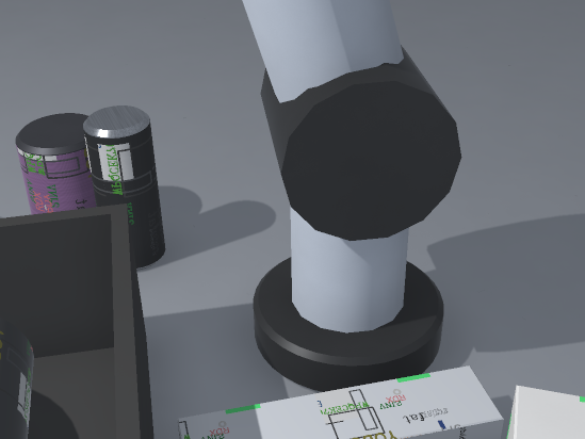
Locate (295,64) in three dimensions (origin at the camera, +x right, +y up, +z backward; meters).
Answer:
(0.002, 0.088, -0.461)

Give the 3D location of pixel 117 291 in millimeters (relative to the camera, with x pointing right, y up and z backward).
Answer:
(-102, -42, -469)

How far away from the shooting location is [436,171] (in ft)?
1.586

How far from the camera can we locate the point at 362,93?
0.450 meters

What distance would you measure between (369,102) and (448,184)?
76 millimetres

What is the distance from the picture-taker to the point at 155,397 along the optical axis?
562mm

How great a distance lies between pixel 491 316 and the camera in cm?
63.3

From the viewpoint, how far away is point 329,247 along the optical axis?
1.742ft

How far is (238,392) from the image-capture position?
1.857ft

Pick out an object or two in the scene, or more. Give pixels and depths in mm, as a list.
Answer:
- box (342,432): 488 mm
- can (127,175): 634 mm

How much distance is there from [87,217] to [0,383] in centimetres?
16.7

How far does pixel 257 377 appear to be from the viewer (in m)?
0.578

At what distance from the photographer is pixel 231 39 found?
1.152 metres

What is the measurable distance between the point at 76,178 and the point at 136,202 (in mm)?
57
